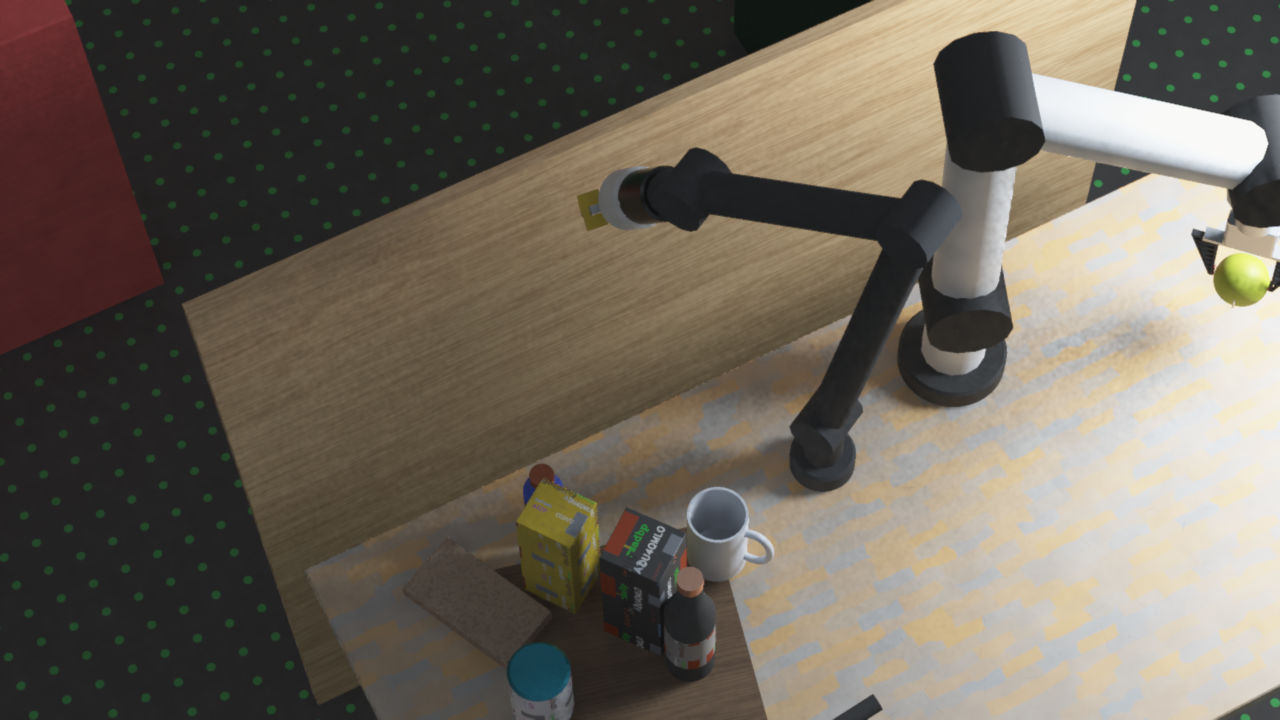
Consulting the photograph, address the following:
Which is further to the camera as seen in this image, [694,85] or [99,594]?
[99,594]

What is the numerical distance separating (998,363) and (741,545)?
428 millimetres

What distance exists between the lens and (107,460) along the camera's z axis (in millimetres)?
4256

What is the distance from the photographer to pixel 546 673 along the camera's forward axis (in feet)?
9.715

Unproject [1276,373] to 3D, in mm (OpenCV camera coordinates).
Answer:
(809, 17, 3265)

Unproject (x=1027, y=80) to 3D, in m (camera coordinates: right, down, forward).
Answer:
(0.415, -0.299, 2.751)

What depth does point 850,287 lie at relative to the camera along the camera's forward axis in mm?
3758

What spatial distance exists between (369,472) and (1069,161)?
1127 mm

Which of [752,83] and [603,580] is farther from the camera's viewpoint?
[752,83]

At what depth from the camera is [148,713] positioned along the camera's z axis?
4035 mm

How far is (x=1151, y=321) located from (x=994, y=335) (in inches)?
11.70

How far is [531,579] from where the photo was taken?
10.152ft

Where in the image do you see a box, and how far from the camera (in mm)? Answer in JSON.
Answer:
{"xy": [476, 602], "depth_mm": 3103}

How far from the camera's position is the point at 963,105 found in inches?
107.57

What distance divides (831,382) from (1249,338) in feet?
2.114

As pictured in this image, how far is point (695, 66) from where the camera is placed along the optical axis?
4628 millimetres

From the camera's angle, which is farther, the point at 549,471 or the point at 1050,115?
the point at 549,471

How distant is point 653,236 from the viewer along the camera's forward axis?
3357 mm
